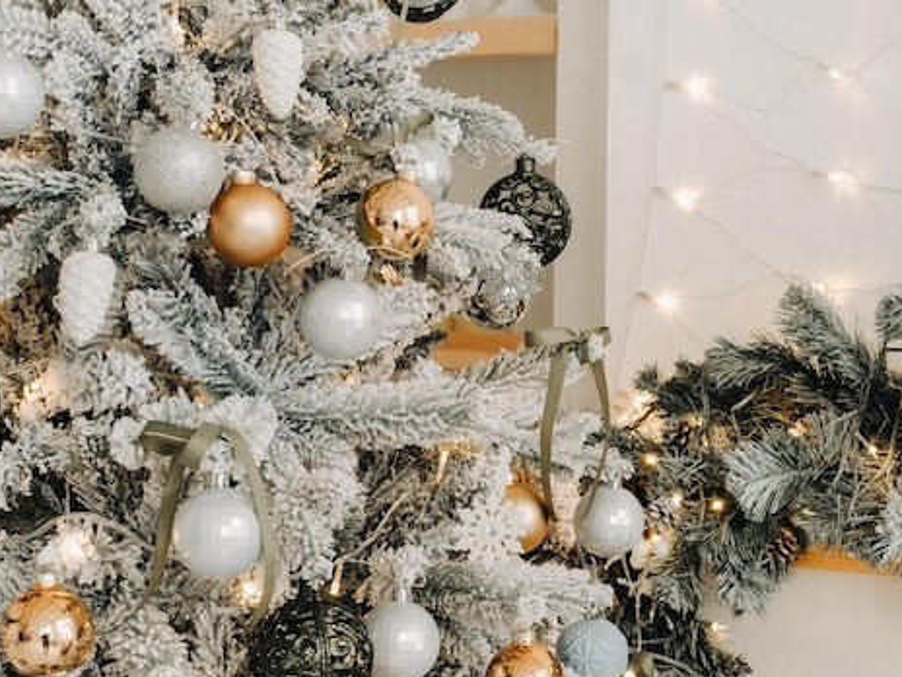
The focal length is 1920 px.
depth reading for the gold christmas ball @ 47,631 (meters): 1.28
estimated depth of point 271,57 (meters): 1.32
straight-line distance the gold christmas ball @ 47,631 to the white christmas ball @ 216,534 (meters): 0.13
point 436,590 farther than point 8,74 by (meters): 0.23
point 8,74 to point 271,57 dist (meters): 0.18
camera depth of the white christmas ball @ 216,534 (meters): 1.26
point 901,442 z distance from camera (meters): 1.79
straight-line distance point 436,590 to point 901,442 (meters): 0.53
